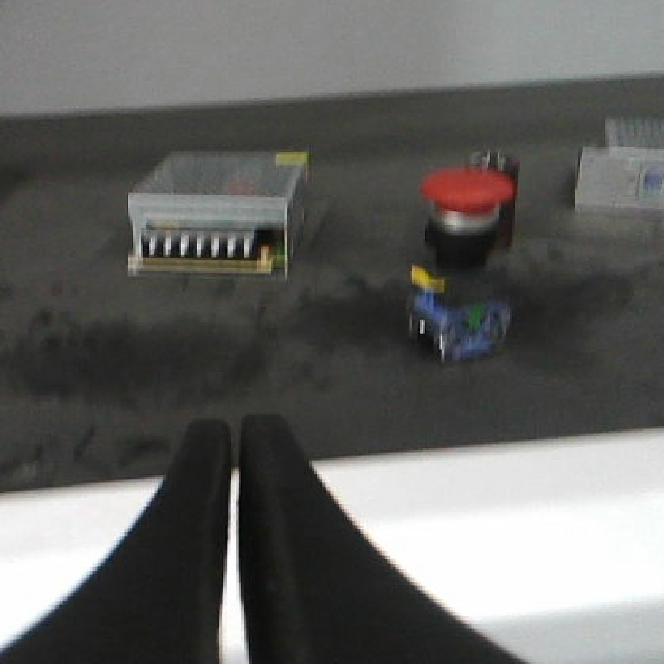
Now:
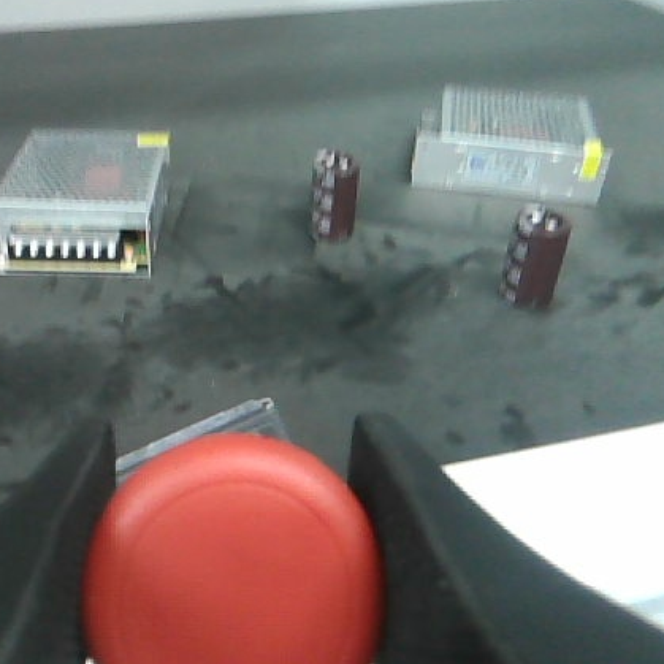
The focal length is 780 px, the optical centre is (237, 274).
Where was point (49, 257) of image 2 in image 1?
[183, 256]
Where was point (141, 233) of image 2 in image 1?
[279, 233]
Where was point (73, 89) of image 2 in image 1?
[211, 145]
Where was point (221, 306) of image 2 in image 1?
[364, 302]
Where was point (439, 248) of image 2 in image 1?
[615, 257]
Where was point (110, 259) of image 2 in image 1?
[245, 257]
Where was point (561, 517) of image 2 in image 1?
out of view
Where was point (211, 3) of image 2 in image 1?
[347, 82]
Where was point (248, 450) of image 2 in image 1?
moved
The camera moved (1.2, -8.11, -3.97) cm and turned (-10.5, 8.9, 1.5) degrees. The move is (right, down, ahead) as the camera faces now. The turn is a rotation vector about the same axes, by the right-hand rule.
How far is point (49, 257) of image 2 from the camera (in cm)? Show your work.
Match in image 1: (183, 256)
Lens distortion: small
With the camera's turn undone = (183, 256) rotated by (10.5, -8.9, -1.5) degrees = (54, 111)
Parallax in y = 111 - 257 = -146 px
Pixels from centre = 111 - 274 = -163 px
Depth = (focal length * move down - pixels from centre * move ahead) / parallax = (780 * (-8.11) - (-163) * (-3.97)) / (-146) = (-6325.8 - 647.11) / (-146) = -6972.91 / (-146) = 47.8 cm
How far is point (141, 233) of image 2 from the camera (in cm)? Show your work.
Match in image 1: (279, 233)
Lens distortion: small
With the camera's turn undone = (279, 233) rotated by (10.5, -8.9, -1.5) degrees = (154, 86)
Parallax in y = 86 - 233 = -147 px
Pixels from centre = 86 - 274 = -188 px
Depth = (focal length * move down - pixels from centre * move ahead) / parallax = (780 * (-8.11) - (-188) * (-3.97)) / (-147) = (-6325.8 - 746.36) / (-147) = -7072.16 / (-147) = 48.1 cm
